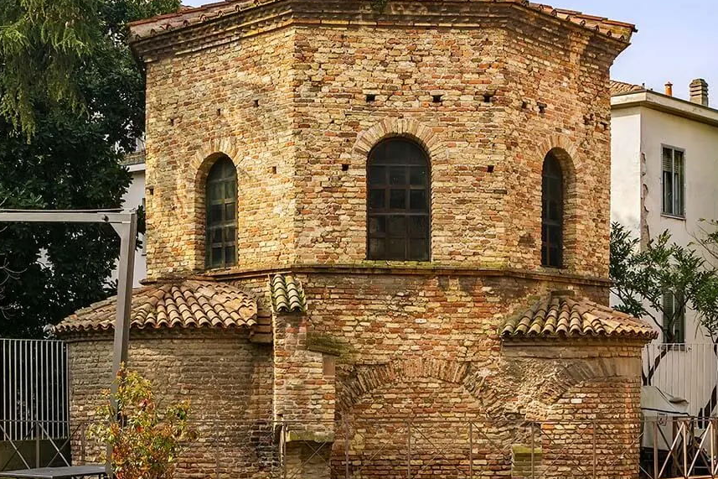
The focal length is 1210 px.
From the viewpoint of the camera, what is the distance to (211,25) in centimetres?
1880

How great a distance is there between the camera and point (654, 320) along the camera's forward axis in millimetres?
25362

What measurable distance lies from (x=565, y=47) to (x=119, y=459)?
11232mm

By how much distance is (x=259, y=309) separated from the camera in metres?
17.5

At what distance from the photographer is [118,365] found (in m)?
11.6

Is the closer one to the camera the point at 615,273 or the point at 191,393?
the point at 191,393

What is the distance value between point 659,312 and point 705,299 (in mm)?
2219

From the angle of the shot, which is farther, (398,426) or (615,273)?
(615,273)

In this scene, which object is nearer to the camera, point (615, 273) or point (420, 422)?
point (420, 422)

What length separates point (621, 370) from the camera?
1794 centimetres

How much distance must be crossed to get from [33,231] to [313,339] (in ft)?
24.9

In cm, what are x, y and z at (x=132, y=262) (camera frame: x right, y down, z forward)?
(-222, 22, 1182)

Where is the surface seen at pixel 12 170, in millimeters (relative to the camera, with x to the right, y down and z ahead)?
(-6389, -1267, 22109)

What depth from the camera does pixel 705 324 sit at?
83.5 feet

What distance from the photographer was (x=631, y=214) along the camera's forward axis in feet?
86.9

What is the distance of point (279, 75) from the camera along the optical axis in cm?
1794

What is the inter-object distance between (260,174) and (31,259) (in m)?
6.82

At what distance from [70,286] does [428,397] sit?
8.81 metres

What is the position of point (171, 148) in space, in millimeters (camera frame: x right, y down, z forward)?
(-3054, -1486, 19594)

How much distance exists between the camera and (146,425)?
10.9 m

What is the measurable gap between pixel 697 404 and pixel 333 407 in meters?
11.2
